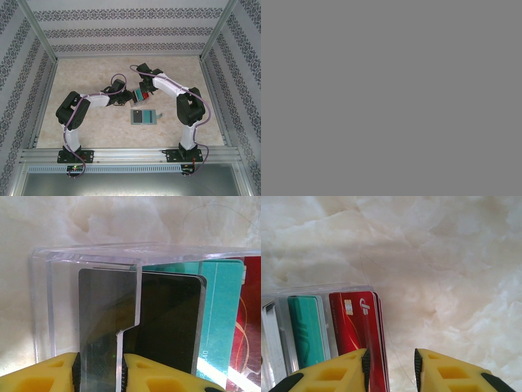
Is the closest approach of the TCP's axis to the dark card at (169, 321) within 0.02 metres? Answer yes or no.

No

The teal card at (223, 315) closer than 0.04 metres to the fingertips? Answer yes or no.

No

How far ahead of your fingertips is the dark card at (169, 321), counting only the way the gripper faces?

I'd say 0.007 metres.

